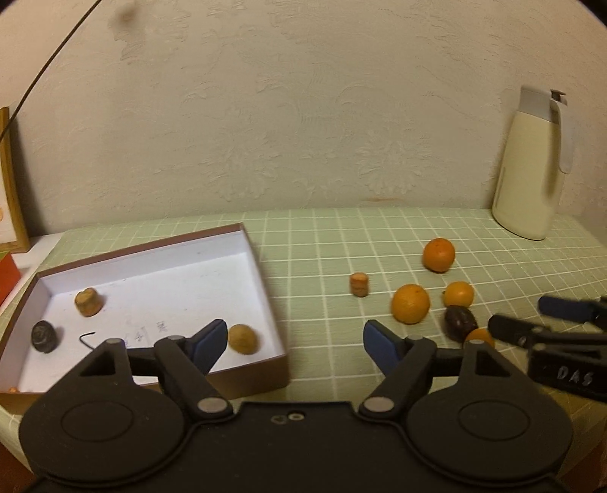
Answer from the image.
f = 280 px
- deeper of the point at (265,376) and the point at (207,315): The point at (207,315)
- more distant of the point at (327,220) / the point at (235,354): The point at (327,220)
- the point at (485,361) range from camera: 8 centimeters
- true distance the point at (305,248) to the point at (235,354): 18 centimeters
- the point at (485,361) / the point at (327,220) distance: 37 centimeters
